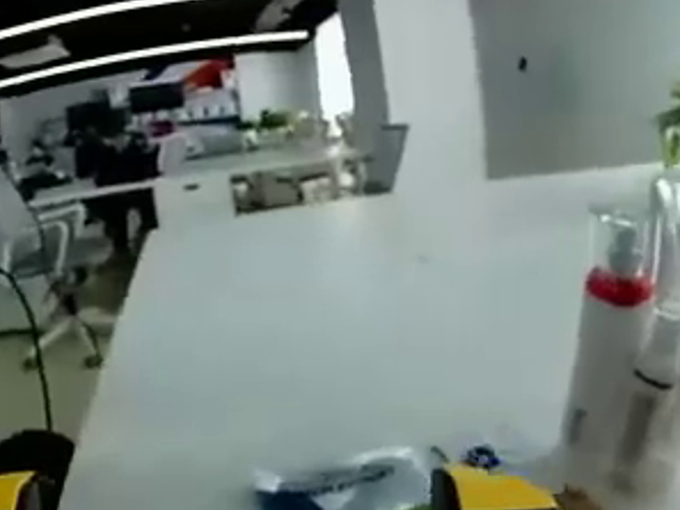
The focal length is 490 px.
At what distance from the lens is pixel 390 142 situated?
94.78 inches

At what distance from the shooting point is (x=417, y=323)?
522 mm

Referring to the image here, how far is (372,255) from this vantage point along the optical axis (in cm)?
78.6

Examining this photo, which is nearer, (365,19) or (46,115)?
(365,19)

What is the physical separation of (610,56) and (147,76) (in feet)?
13.835

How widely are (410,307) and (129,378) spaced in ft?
1.056

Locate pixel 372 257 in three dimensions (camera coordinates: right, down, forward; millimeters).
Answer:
(51, 3, 765)

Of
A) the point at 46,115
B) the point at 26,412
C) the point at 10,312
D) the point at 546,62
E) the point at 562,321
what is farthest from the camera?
the point at 46,115

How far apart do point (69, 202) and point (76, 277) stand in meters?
0.439

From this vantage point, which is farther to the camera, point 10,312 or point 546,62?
point 546,62

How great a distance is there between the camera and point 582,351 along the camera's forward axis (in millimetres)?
272

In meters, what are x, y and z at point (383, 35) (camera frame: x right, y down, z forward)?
(0.322, -1.374, 2.853)

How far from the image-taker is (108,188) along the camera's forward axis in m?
2.349

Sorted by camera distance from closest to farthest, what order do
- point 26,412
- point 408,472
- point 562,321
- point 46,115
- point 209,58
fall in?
point 408,472
point 562,321
point 26,412
point 46,115
point 209,58

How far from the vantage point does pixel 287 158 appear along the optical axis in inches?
117.29

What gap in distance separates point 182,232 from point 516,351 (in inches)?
33.64

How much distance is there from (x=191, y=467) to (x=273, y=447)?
61mm

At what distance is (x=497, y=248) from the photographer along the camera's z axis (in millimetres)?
759

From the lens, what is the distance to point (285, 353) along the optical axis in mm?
474

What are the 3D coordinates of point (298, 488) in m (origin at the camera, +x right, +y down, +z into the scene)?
(-0.021, 0.149, 0.286)

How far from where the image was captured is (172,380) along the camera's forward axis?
1.407 feet

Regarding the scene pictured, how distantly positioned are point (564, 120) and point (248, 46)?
128.91 inches

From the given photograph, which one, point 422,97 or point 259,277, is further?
point 422,97
